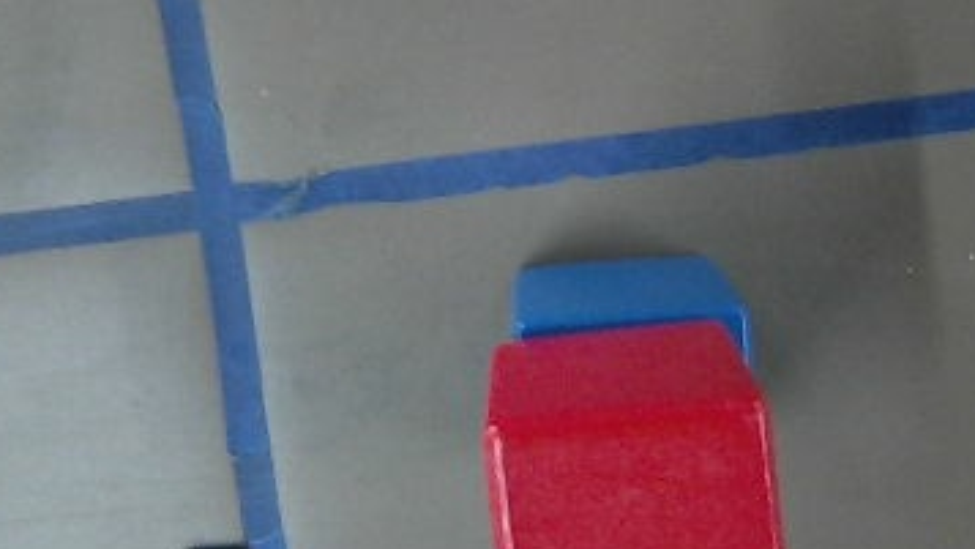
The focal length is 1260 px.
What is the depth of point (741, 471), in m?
0.213
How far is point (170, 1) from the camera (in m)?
0.301
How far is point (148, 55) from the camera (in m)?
0.302
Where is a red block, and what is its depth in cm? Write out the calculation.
Position in the image: (626, 435)
Endpoints: (491, 519), (774, 488)
Size in pixels = sqrt((774 - 491)^2 + (519 - 488)^2) = 285 px
Actual size ≈ 4.8 cm
Distance from the camera = focal length * actual size / size in pixels = 1260 * 4.8 / 285 = 21.2 cm
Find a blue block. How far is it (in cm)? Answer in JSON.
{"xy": [572, 296], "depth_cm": 27.9}
